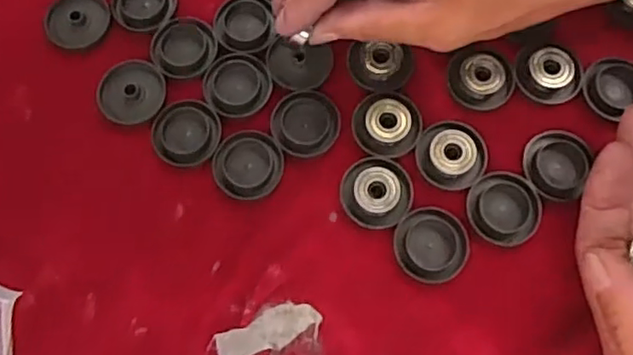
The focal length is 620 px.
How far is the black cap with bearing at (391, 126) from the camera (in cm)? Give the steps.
Endpoints: (351, 126), (421, 126)
Physical size ≈ 3.4 cm
Size in pixels = 421 − 351 = 70 px
Distance = focal length × physical size ÷ size in pixels = 620 × 3.4 ÷ 70 = 30.1 cm
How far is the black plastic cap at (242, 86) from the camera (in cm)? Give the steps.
Endpoints: (202, 86), (273, 86)
Physical size ≈ 3.5 cm
Size in pixels = 273 − 202 = 71 px
Distance = focal length × physical size ÷ size in pixels = 620 × 3.5 ÷ 71 = 30.6 cm
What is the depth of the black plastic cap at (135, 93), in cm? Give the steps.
Endpoints: (96, 93), (166, 93)
Physical size ≈ 3.5 cm
Size in pixels = 166 − 96 = 70 px
Distance = focal length × physical size ÷ size in pixels = 620 × 3.5 ÷ 70 = 31.0 cm
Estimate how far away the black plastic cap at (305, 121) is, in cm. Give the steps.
Endpoints: (270, 125), (340, 125)
Physical size ≈ 3.4 cm
Size in pixels = 340 − 270 = 70 px
Distance = focal length × physical size ÷ size in pixels = 620 × 3.4 ÷ 70 = 30.1 cm
